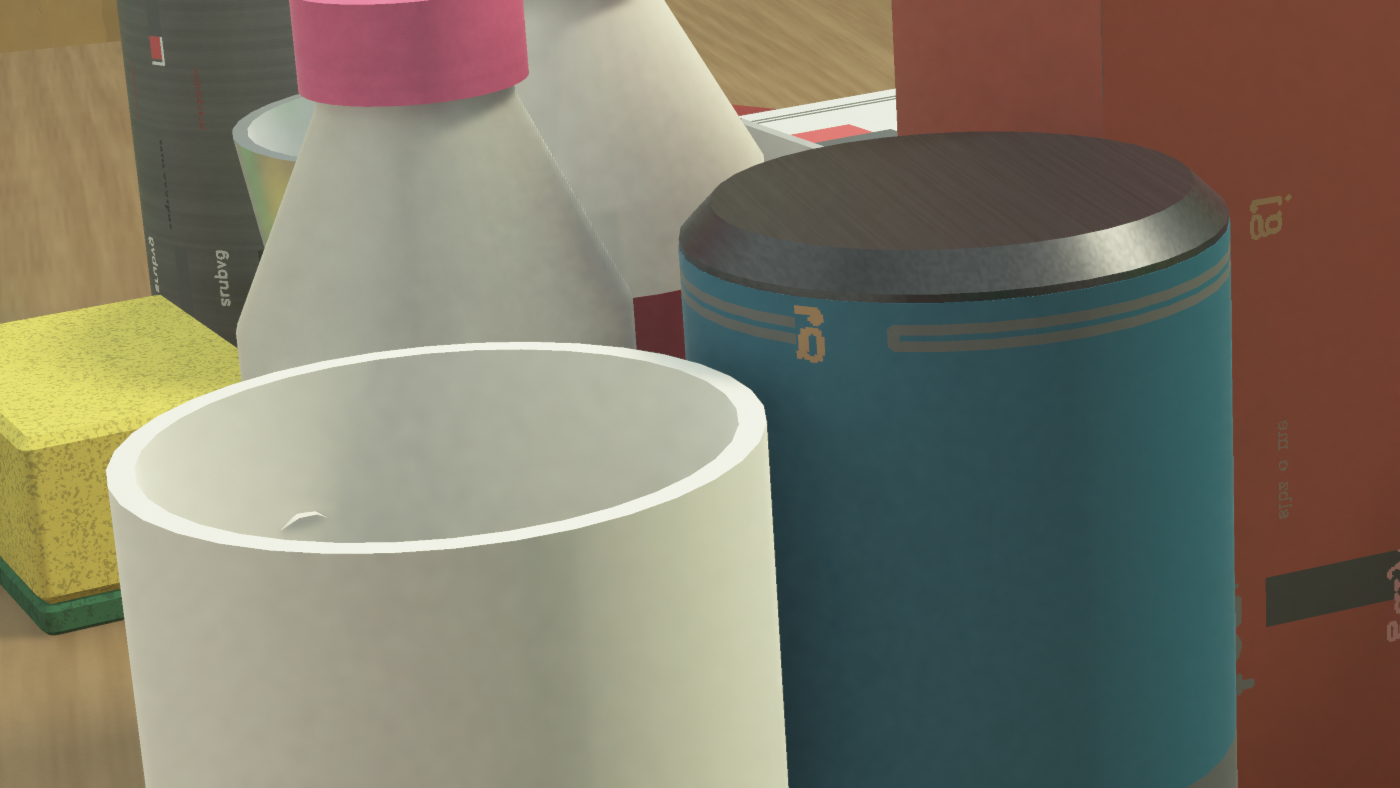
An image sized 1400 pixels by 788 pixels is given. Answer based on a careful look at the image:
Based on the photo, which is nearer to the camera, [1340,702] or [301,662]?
[301,662]

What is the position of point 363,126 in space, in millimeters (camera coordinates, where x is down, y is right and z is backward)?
(-34, -43, -400)

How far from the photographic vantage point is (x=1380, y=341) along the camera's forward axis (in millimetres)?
432

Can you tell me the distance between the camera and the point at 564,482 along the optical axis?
377 millimetres

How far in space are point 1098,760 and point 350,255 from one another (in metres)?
0.113

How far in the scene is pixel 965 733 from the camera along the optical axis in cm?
36.5

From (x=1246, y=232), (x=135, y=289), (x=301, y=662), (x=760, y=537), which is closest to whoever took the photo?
(x=301, y=662)

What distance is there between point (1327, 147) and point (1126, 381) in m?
0.080

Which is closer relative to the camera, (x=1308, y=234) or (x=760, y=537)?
(x=760, y=537)

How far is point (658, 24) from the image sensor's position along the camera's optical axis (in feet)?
1.594

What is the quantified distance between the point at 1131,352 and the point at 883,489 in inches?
1.26

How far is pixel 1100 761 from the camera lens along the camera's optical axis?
0.368 meters

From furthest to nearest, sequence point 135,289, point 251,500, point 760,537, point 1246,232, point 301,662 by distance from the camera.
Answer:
point 135,289 > point 1246,232 > point 251,500 > point 760,537 > point 301,662

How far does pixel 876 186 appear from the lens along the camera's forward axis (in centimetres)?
38.1

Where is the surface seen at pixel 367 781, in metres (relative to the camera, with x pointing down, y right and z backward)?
(0.039, -0.033, -0.317)

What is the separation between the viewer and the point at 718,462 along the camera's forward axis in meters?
0.329

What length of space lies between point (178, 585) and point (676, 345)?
17.2 cm

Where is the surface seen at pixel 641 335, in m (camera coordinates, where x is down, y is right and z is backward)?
(-0.009, -0.009, -0.480)

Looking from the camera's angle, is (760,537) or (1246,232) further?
(1246,232)

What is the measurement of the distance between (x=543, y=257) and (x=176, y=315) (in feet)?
0.886

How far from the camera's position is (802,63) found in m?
1.058

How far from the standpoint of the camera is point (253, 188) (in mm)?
614
